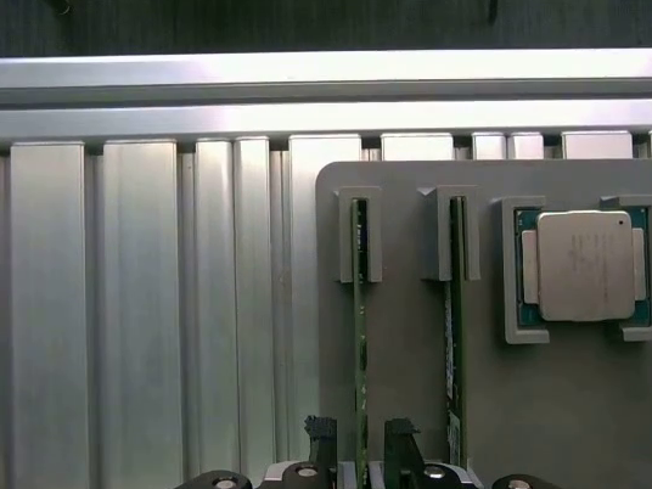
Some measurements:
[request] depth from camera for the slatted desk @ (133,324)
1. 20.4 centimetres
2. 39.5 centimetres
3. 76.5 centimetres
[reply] 1
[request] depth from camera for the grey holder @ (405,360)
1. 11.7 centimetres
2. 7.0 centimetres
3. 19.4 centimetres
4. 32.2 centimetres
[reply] 3
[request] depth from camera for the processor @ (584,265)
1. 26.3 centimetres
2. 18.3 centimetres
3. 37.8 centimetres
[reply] 2
